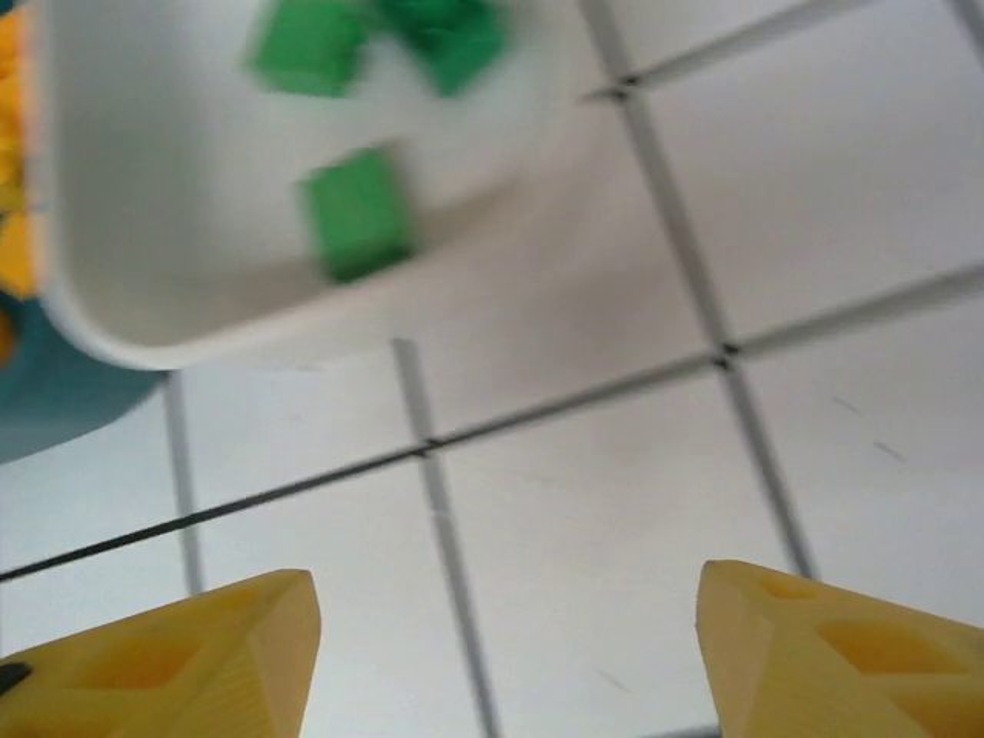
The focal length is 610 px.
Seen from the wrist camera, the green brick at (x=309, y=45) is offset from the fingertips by 7.1cm to the left.
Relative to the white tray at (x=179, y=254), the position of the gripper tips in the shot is lower.
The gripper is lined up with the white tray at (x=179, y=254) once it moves 11.5cm to the left and 1.4cm up.
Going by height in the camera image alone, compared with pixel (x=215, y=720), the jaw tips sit higher.
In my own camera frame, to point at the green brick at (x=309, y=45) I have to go up.
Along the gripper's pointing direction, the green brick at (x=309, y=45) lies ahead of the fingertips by 19.0cm.
